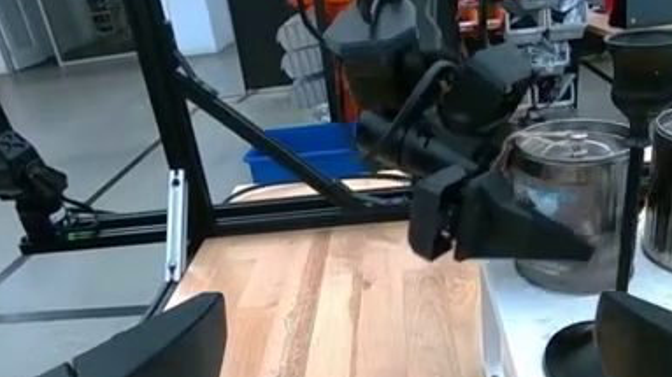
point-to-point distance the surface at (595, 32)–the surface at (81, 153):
3.13 m
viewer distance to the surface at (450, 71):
0.40 m
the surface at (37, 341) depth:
2.05 m
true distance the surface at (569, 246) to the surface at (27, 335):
2.25 m
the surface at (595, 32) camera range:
2.20 m
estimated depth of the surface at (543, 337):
0.32 m
